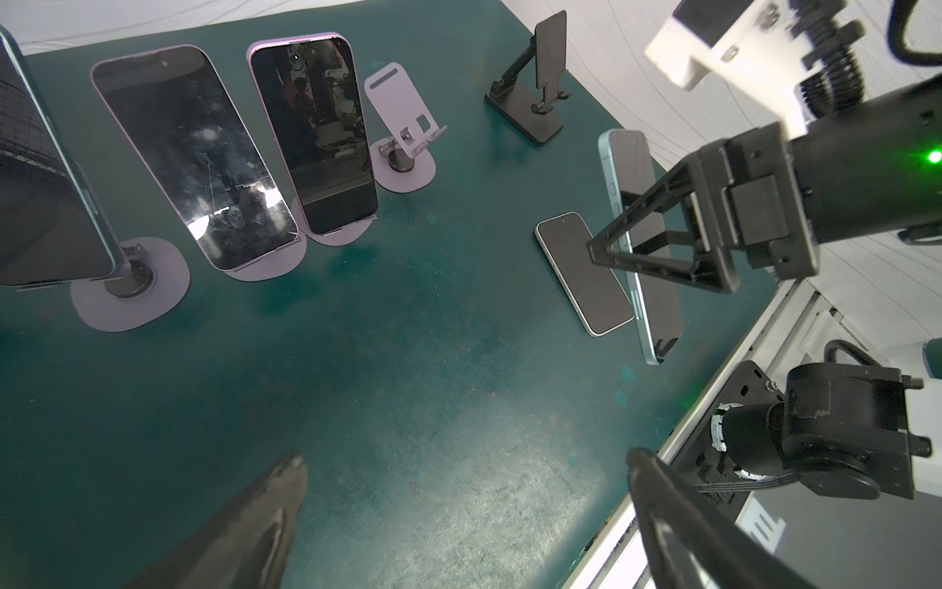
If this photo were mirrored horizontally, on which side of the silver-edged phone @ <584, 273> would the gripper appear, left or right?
right
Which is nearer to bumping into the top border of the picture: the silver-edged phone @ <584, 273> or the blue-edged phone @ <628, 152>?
the blue-edged phone
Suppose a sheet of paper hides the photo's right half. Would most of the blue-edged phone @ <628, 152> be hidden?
yes
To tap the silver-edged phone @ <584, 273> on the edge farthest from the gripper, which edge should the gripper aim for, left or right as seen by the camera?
right
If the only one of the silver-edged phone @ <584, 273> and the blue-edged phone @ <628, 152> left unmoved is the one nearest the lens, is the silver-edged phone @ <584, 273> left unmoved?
no
